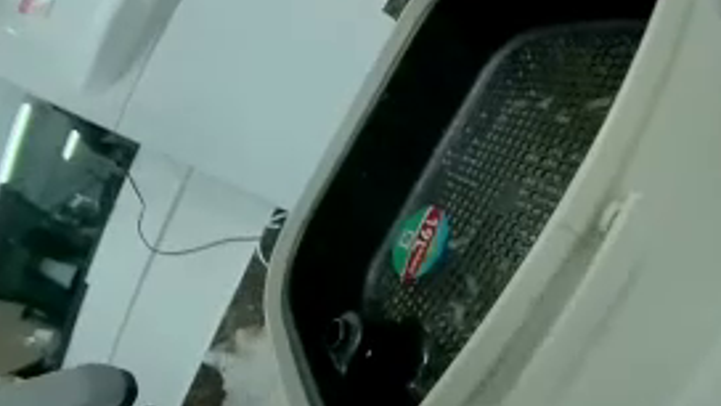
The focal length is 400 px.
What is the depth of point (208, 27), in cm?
42.7
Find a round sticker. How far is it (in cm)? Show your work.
Location: (422, 242)
Edge pixels: (403, 280), (438, 209)
Size in the image = √((438 − 403)² + (280 − 209)²) = 79 px
Actual size ≈ 5.2 cm
Depth = focal length × actual size ÷ size in the image = 400 × 5.2 ÷ 79 = 26.3 cm
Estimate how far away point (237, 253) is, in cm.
80.3
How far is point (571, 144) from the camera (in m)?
0.188
